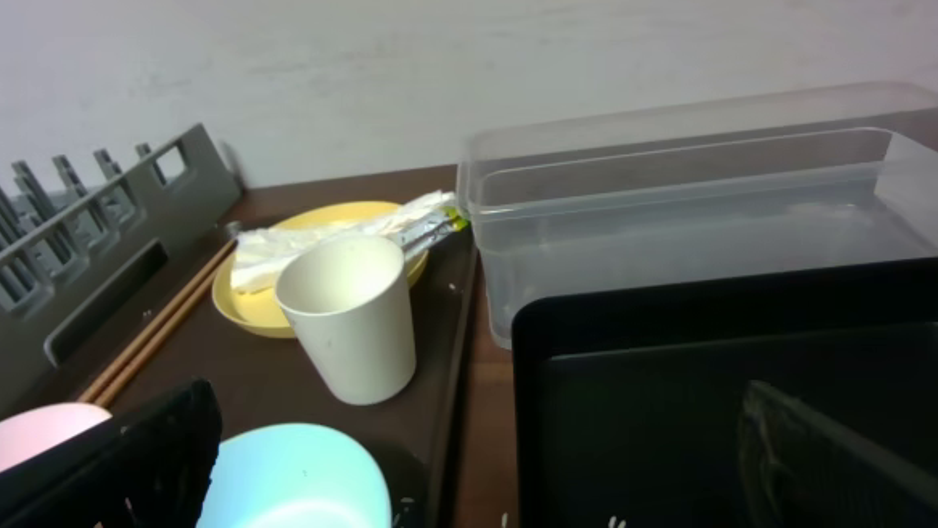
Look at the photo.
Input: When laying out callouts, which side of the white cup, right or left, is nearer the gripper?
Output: Right
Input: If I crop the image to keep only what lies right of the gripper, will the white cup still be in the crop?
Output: No
